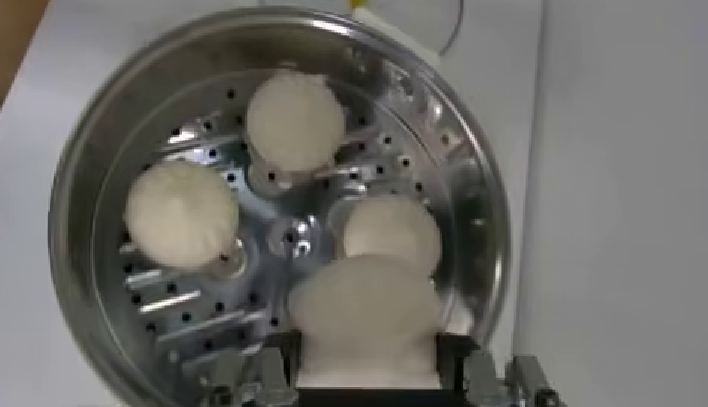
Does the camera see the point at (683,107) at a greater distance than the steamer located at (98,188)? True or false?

true

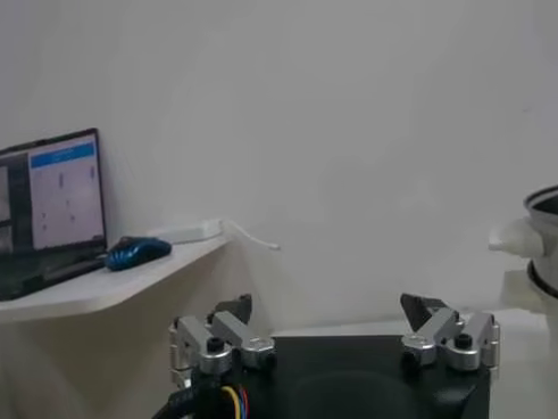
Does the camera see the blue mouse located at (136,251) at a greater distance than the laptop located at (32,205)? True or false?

false

